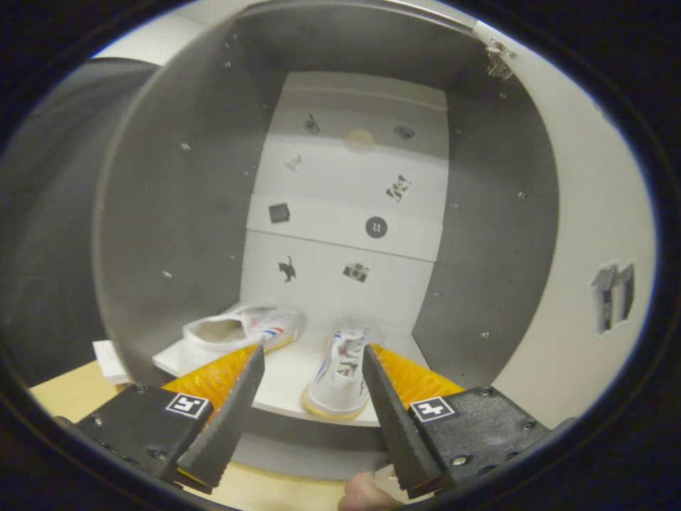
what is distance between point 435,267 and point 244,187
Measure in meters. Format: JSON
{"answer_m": 0.340}
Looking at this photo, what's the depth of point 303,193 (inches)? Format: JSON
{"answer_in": 14.1}
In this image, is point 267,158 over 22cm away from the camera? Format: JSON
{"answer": true}
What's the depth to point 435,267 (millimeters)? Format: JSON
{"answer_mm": 361}
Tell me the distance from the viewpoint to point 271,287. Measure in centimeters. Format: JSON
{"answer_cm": 37.7}
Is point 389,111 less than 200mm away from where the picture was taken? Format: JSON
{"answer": false}
